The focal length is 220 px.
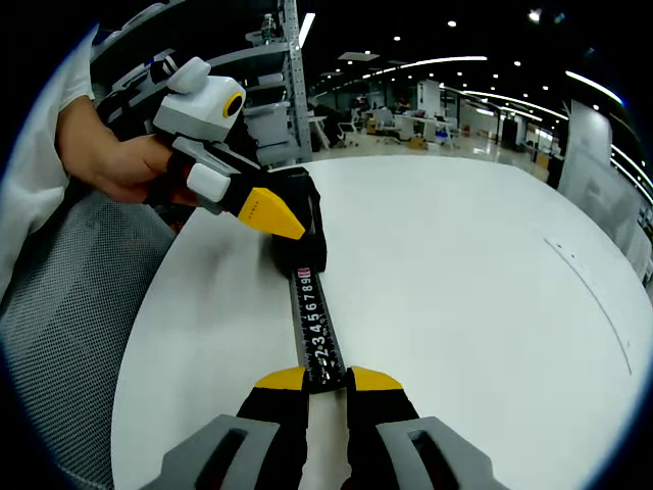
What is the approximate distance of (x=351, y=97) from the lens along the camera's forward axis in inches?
173.87

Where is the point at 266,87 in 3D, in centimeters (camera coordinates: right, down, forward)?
(-64.5, -178.0, 164.5)

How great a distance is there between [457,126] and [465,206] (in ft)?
18.50

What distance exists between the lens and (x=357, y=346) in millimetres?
137

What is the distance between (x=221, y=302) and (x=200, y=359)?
0.188 feet

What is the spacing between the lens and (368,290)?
0.569 feet

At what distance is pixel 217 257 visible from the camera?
235 mm

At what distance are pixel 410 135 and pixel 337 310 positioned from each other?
15.659ft

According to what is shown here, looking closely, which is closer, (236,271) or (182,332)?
(182,332)

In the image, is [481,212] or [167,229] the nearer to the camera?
[481,212]

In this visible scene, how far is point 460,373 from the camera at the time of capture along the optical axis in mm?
110

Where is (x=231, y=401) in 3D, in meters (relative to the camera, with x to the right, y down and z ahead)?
(-0.064, 0.093, 0.108)

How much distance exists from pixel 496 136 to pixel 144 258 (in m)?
6.03

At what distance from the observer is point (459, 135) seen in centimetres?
387.8

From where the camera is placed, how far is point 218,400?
0.11m

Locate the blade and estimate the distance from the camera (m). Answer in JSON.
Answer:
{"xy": [314, 322], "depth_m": 0.145}

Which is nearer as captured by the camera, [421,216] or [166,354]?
[166,354]

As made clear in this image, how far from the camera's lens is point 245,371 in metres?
0.13
